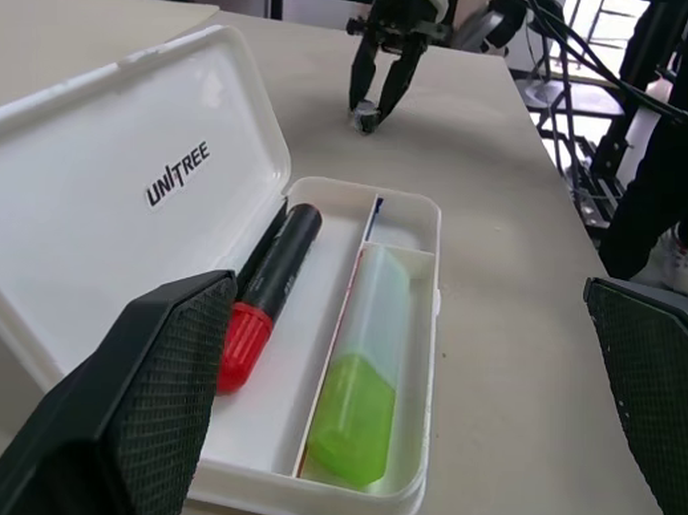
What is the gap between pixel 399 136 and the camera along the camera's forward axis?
1.334 feet

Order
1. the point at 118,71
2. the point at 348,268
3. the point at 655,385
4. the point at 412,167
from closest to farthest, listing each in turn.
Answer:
the point at 655,385 < the point at 118,71 < the point at 348,268 < the point at 412,167

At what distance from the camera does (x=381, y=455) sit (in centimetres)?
16.0

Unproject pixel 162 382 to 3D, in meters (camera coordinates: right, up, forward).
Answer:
(-0.024, -0.016, 0.070)

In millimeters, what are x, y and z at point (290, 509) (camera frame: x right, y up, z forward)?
(-15, -69, 143)

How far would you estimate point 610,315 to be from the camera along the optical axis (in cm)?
9.1

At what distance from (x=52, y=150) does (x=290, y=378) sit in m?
0.103

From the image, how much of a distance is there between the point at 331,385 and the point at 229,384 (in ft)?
0.112

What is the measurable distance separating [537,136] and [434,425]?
0.349 m

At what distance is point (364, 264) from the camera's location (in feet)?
0.776

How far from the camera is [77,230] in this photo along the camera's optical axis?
5.99 inches

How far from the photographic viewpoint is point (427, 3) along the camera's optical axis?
0.373 m

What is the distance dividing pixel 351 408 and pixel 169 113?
13.1cm

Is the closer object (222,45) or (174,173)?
(174,173)

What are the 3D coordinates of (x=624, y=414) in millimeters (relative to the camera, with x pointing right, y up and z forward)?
(46, -26, 83)

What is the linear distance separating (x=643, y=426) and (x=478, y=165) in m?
0.319

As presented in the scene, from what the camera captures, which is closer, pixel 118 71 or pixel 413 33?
pixel 118 71

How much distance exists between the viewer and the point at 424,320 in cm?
21.9

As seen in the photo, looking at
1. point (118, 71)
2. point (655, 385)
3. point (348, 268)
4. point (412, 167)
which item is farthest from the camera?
point (412, 167)

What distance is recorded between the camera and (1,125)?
5.17 inches

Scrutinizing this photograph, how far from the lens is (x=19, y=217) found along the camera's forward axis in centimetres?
13.4

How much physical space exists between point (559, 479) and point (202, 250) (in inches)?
6.10

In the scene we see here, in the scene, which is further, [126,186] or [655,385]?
[126,186]
